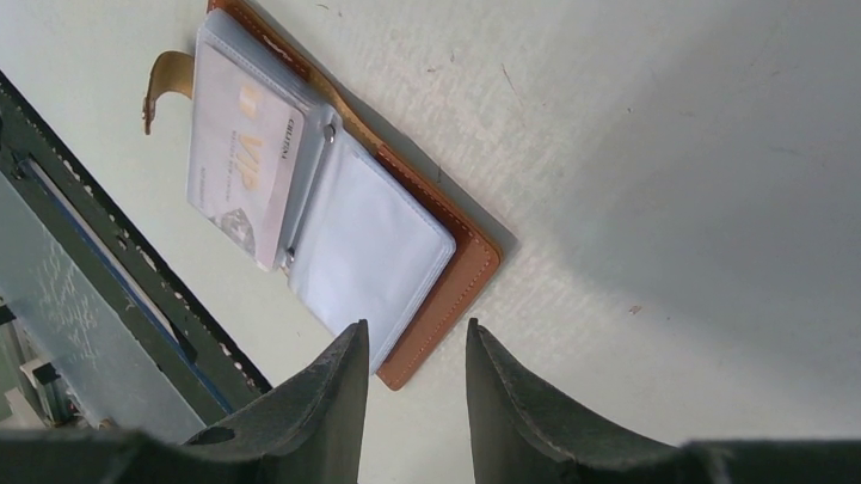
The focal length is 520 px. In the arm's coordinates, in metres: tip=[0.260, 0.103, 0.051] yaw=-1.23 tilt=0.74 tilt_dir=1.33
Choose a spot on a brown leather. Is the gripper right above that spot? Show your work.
Brown leather: at (474, 263)
Spot straight below the gripper: (481, 282)
Error right in the picture ≈ -0.003 m
Error up in the picture ≈ 0.006 m
Picture right, in the arm's axes = (cos(yaw), sin(yaw)) = (cos(-1.23), sin(-1.23)) = (0.334, -0.942)
Picture up, in the arm's axes = (-sin(yaw), cos(yaw)) = (0.942, 0.334)
Move = error right × picture right + error up × picture up = -0.003 × (0.334, -0.942) + 0.006 × (0.942, 0.334) = (0.005, 0.005) m
Target = tip + move = (0.260, 0.103) + (0.005, 0.005) = (0.265, 0.108) m
Length of the move = √(0.005² + 0.005²) = 0.007 m
Lined up (within 0.02 m)? 0.007 < 0.02, so yes
